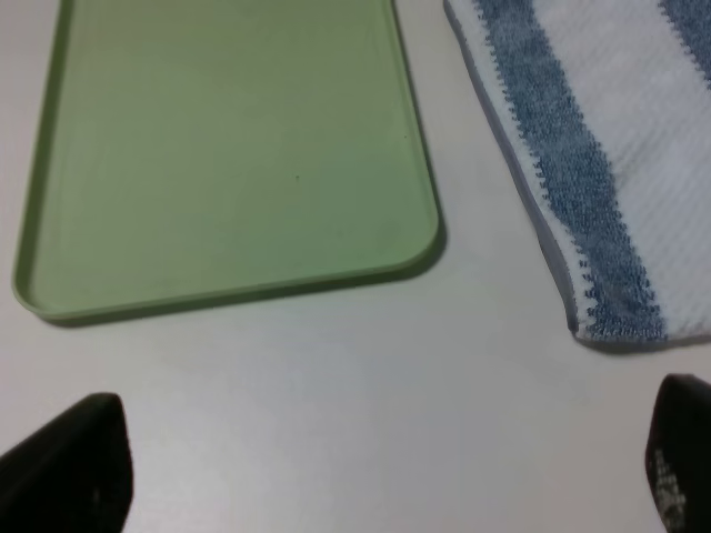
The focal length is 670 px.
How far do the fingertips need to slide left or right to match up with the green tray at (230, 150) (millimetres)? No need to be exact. left by 92
